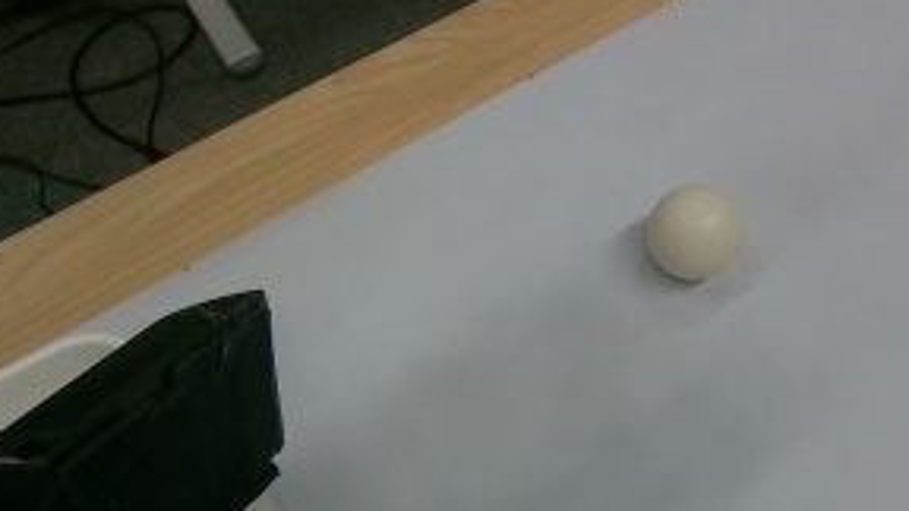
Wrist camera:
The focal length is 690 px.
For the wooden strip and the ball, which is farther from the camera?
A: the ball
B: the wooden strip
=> B
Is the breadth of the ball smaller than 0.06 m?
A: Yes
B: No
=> A
